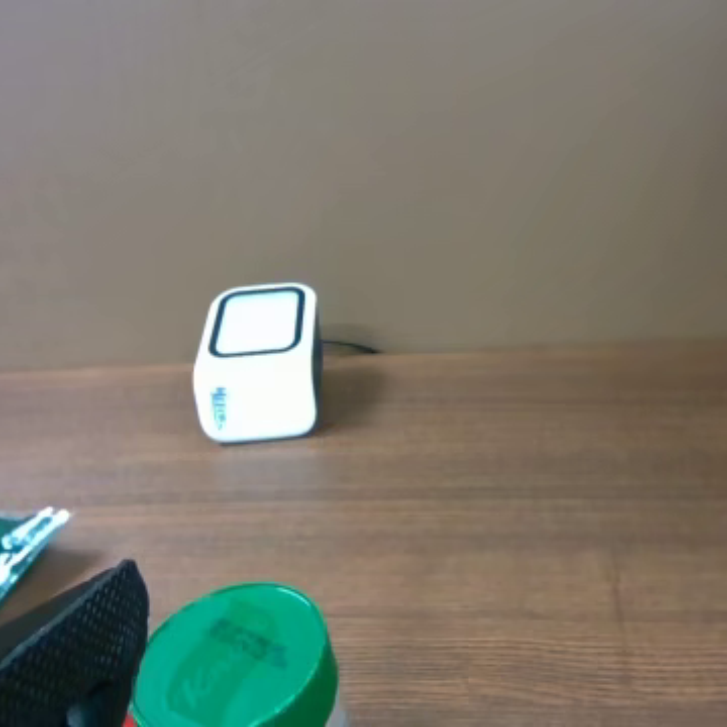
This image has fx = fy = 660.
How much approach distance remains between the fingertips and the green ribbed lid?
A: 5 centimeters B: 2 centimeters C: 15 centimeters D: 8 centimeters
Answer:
D
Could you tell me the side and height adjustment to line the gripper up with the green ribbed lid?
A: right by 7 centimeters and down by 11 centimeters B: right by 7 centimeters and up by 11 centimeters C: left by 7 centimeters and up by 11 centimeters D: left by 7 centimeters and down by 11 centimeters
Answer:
D
